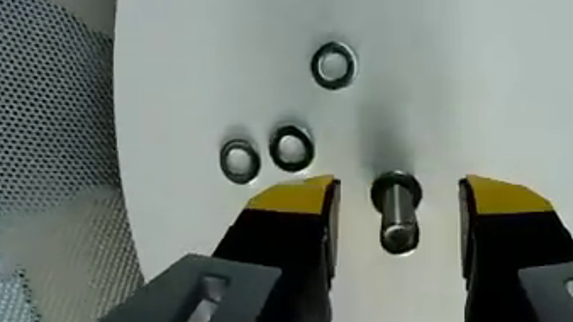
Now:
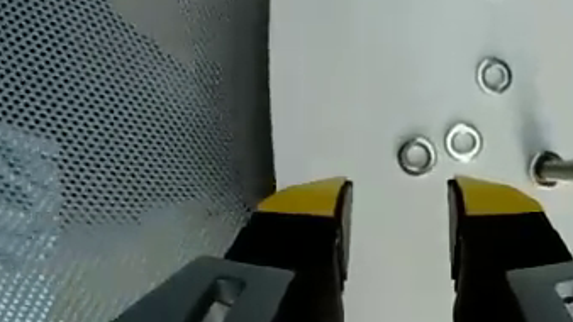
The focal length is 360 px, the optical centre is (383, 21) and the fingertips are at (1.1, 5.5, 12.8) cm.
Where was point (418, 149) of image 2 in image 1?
[239, 150]
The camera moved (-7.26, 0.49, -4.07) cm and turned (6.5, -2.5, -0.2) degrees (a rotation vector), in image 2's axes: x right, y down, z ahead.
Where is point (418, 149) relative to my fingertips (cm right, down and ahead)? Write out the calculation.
In image 1: (239, 150)
Lens distortion: too large to triangulate
Depth by eye: about 17.4 cm
Right of the camera: about 1.8 cm
Down from the camera: about 6.5 cm
Offset = (right, down, depth) - fingertips = (1.8, 6.5, 17.4) - (1.1, 5.5, 12.8) = (0.7, 1.0, 4.6) cm
Is that point where the fingertips would close? no
